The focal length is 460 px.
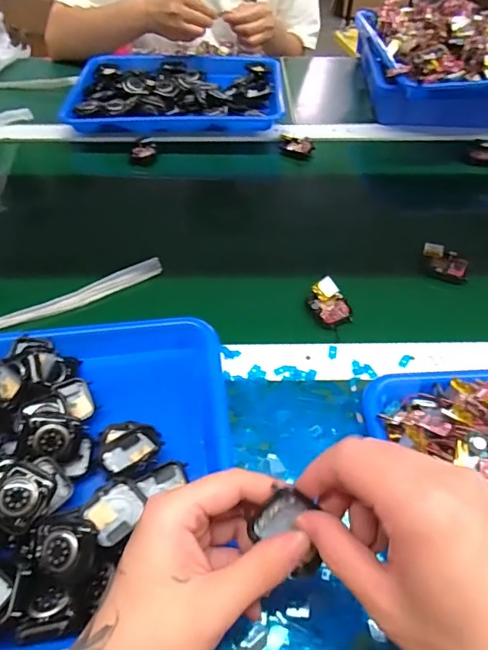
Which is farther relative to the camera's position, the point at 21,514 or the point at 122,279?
the point at 122,279

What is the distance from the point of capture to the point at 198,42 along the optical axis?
0.84 meters

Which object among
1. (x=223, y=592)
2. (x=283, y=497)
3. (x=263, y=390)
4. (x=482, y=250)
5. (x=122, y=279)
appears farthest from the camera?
(x=482, y=250)

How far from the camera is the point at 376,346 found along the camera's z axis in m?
0.44

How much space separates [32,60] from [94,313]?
25.25 inches

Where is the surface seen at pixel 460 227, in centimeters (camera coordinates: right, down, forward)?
(31.1, -14.0, 66.0)

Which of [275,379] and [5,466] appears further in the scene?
[275,379]

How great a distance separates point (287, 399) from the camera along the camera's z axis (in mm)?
404

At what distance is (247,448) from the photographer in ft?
1.23

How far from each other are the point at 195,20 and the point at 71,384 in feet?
2.10

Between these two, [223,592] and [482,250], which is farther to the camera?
[482,250]

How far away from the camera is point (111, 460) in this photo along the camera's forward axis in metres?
0.35

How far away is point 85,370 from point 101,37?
653 millimetres

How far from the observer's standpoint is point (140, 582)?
0.22 meters

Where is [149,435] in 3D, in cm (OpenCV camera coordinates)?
(-7.5, 8.7, 36.4)

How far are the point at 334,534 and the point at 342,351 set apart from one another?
231mm

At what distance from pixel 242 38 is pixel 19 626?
85.7 centimetres

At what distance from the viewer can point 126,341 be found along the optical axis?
430 millimetres

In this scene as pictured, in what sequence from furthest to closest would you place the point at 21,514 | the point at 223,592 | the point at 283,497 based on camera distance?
the point at 21,514 → the point at 283,497 → the point at 223,592

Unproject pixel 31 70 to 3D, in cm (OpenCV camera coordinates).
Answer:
(-39.5, -47.4, 85.4)

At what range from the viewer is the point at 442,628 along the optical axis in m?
0.17

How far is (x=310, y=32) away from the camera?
3.099ft

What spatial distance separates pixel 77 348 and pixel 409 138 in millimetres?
584
